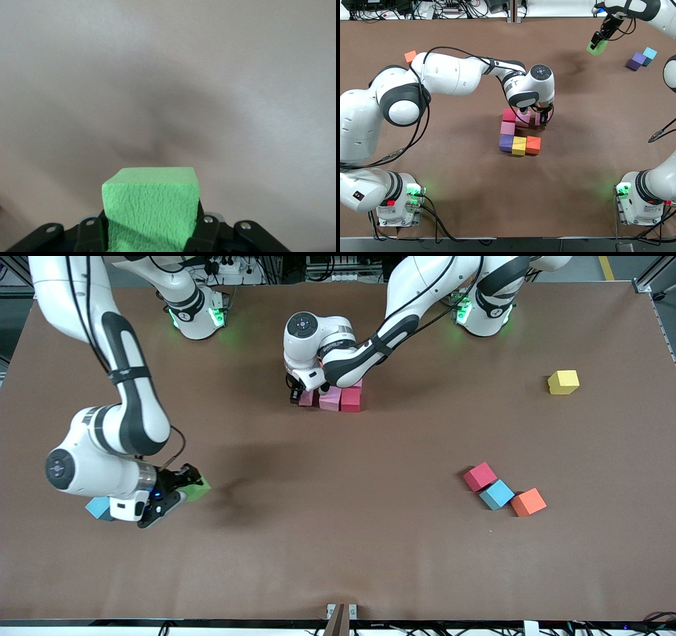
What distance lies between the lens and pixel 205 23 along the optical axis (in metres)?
0.270

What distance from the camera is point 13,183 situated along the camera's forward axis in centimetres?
38.8

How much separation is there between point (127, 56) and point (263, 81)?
0.633 ft

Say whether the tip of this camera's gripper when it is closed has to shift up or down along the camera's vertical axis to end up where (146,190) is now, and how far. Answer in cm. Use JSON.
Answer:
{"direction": "up", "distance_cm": 2.3}

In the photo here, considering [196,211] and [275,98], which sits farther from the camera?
[275,98]

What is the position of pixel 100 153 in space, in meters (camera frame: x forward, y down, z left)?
(0.331, 0.044, 0.112)

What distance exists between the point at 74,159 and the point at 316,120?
1.190ft

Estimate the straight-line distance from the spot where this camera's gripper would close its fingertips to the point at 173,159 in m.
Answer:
0.138

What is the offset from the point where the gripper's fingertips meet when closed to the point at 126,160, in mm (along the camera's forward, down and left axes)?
(157, -7, 58)

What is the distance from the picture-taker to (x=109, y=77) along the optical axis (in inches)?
12.34

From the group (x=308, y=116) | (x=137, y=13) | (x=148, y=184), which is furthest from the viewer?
(x=137, y=13)

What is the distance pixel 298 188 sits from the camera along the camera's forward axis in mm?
260

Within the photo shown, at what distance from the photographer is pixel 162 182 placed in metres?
0.118

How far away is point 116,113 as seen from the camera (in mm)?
317

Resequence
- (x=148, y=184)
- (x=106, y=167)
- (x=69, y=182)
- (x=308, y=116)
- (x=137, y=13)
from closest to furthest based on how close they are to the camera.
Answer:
1. (x=148, y=184)
2. (x=308, y=116)
3. (x=137, y=13)
4. (x=106, y=167)
5. (x=69, y=182)

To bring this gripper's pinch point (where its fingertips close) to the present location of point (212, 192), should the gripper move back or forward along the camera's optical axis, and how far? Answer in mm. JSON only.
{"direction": "forward", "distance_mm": 126}

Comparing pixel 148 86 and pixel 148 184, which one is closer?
pixel 148 184

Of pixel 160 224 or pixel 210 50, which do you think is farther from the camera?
pixel 210 50

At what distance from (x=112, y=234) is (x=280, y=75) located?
25.3 centimetres

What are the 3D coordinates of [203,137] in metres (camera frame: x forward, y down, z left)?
(0.286, 0.015, -0.047)

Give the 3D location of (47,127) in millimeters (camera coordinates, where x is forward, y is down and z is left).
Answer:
(354, 1, 215)

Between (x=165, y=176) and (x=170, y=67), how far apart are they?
0.195 metres

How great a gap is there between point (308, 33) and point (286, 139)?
131 mm

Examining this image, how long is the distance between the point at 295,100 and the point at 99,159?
0.974ft

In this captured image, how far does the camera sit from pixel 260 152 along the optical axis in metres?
0.268

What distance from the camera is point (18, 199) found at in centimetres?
38.9

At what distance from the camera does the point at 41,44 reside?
340 millimetres
